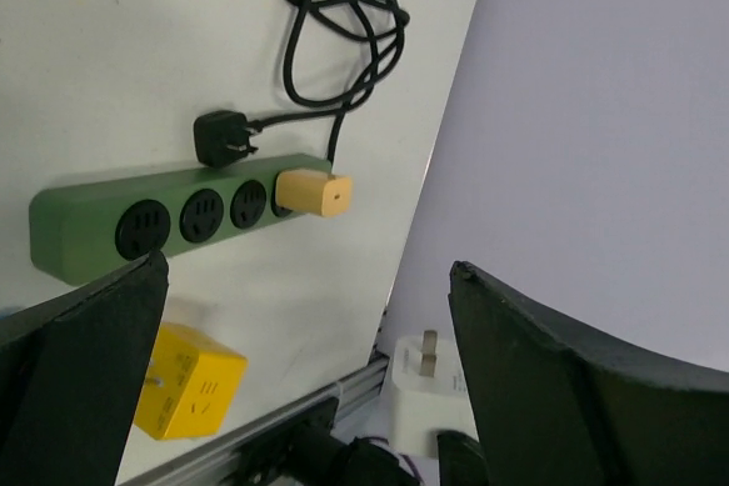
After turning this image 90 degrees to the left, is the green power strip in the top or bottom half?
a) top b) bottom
b
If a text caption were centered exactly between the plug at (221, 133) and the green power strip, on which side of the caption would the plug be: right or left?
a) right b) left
a
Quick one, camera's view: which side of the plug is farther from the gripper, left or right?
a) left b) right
a
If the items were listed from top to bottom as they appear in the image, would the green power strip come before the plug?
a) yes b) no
b
